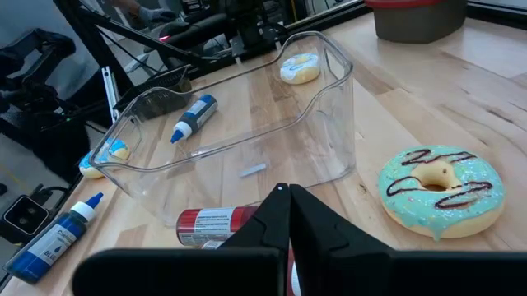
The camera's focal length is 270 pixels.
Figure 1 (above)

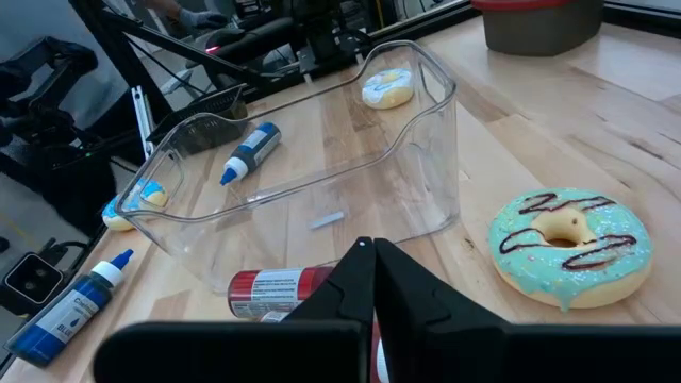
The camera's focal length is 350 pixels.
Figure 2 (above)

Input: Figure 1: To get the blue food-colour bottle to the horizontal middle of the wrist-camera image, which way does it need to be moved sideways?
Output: right
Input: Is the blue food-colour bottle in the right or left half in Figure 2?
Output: left
